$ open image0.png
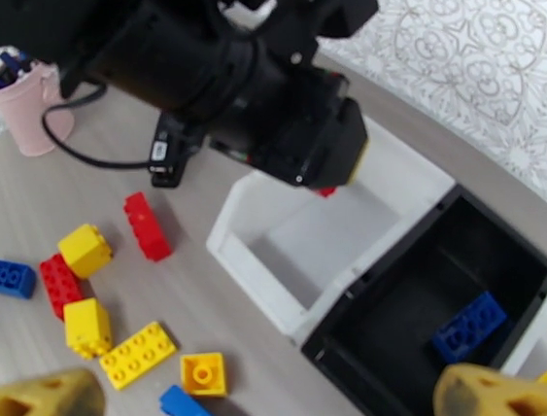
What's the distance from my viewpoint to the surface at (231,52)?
17.2 cm

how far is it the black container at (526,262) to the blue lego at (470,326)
7.0 cm

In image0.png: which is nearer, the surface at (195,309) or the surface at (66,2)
the surface at (66,2)

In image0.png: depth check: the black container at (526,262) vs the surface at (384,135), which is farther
the surface at (384,135)

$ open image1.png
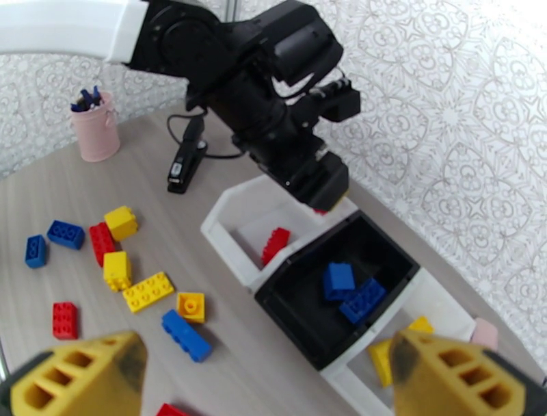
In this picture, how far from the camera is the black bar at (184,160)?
45.8 cm

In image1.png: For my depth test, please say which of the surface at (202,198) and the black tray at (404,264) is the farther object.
the surface at (202,198)

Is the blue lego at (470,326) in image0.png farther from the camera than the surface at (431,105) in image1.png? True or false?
false

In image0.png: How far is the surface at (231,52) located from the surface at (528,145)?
40.5 cm

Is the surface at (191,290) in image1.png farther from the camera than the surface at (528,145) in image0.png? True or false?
false

